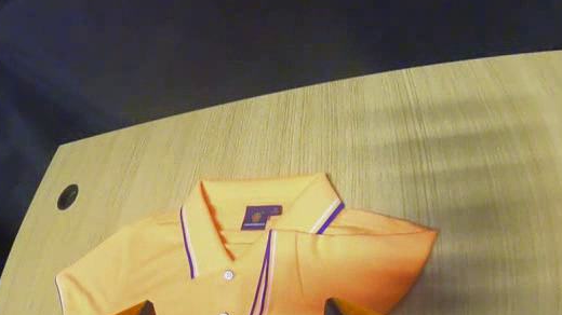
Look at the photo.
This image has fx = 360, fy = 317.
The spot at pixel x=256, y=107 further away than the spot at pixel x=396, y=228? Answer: Yep
